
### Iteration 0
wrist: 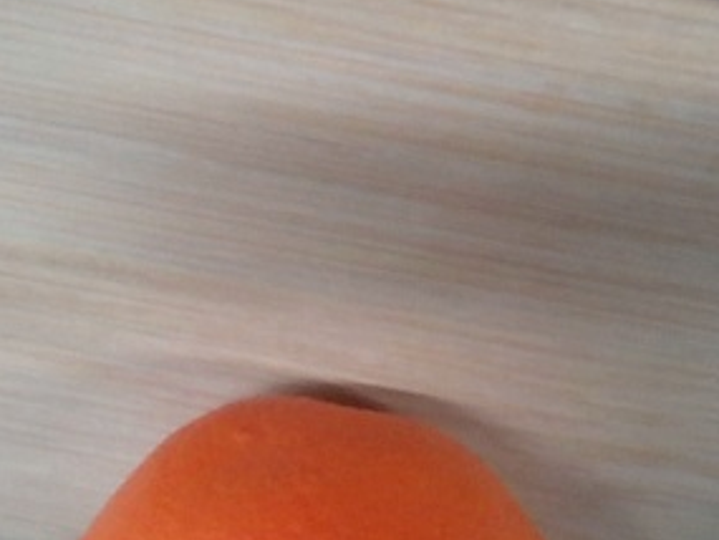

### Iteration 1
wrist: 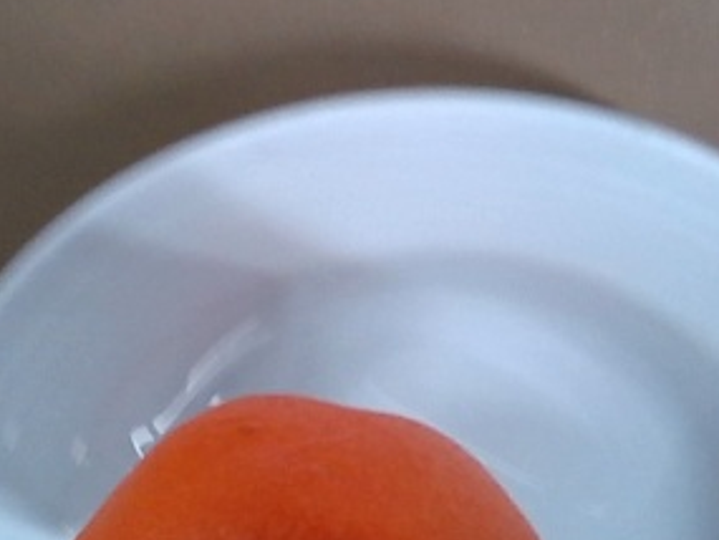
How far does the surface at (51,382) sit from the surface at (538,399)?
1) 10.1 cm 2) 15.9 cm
1
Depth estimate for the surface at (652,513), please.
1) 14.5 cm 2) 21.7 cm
2
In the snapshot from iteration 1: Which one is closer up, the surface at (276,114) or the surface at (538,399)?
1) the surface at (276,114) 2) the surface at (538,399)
1
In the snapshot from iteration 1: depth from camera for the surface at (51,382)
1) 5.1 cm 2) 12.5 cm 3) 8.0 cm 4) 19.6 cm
4
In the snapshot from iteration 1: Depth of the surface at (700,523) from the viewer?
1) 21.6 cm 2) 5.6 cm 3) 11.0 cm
1
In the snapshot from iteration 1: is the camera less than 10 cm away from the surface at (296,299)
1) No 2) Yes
1
